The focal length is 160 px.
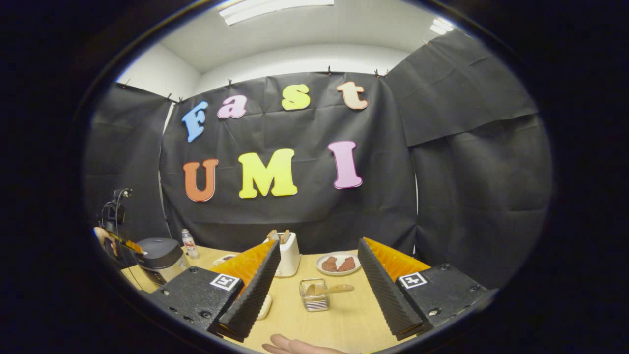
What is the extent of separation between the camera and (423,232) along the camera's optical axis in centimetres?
76.9

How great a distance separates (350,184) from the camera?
33.18 inches

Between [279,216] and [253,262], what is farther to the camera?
[279,216]

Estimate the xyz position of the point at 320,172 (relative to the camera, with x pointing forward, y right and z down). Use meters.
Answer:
(0.867, 0.033, -0.051)

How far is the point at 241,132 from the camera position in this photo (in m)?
0.888

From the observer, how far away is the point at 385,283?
6.8cm

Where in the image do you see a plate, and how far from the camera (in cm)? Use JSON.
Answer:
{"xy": [338, 264], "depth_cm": 58.0}

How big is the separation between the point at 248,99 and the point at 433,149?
4.074 ft

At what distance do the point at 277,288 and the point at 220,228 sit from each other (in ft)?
1.988

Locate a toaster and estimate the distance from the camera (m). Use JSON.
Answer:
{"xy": [287, 253], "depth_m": 0.515}

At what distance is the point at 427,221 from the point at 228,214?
1.202 m

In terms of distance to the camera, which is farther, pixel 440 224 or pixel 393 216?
pixel 393 216

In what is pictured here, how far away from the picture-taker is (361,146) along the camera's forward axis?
2.840 ft

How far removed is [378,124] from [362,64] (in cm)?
75.4

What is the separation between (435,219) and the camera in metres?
0.681

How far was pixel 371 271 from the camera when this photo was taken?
9.6 cm

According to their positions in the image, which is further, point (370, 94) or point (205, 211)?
point (370, 94)

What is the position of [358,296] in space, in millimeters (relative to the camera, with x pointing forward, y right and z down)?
(343, 137, 407)

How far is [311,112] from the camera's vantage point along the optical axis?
0.913m
